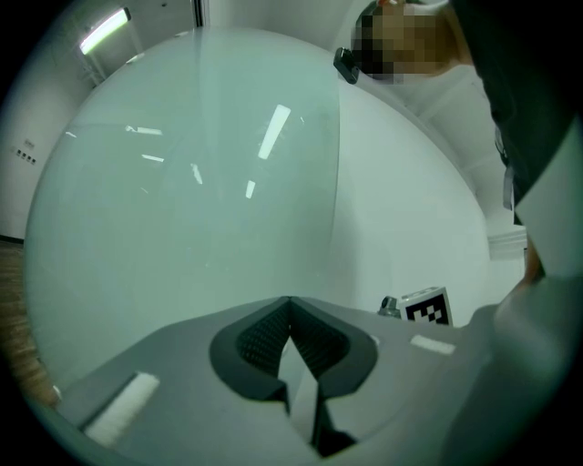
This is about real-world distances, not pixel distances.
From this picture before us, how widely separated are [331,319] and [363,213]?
32.9cm

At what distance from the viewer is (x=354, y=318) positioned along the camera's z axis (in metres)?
0.067

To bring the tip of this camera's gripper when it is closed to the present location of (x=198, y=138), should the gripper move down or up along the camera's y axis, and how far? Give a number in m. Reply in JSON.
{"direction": "up", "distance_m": 0.312}

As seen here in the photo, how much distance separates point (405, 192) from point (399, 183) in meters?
0.037

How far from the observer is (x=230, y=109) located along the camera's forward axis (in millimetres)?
333

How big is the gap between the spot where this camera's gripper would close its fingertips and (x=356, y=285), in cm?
25.7

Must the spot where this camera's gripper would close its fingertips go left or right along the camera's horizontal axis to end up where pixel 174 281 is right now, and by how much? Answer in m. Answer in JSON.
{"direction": "left", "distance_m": 0.268}

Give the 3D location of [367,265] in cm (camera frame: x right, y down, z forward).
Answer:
(19.0, 8.5, 31.3)

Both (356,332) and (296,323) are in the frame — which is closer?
(356,332)

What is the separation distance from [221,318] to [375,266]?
1.172ft

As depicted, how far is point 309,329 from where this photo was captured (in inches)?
3.08

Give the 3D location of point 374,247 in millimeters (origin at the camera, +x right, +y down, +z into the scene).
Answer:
(215, 41, 323)

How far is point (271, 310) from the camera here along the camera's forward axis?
84 mm

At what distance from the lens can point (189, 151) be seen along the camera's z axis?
0.287 m

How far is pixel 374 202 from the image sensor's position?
347 mm

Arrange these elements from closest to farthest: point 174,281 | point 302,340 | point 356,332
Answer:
point 356,332, point 302,340, point 174,281

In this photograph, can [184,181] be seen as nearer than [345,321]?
No

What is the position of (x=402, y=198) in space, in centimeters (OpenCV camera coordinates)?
(35.3, -10.4, 36.4)

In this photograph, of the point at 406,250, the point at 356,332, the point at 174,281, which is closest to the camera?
the point at 356,332

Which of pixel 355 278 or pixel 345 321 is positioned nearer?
pixel 345 321

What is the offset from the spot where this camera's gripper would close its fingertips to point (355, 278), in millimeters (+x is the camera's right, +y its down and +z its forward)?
(148, 62, 196)

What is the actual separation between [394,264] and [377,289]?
3.51 inches

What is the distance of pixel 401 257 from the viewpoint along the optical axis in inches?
12.95

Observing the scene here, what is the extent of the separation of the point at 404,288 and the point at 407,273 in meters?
0.043

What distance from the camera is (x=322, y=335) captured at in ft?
0.216

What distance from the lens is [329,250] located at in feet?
1.009

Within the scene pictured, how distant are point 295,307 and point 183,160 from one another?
0.416 meters
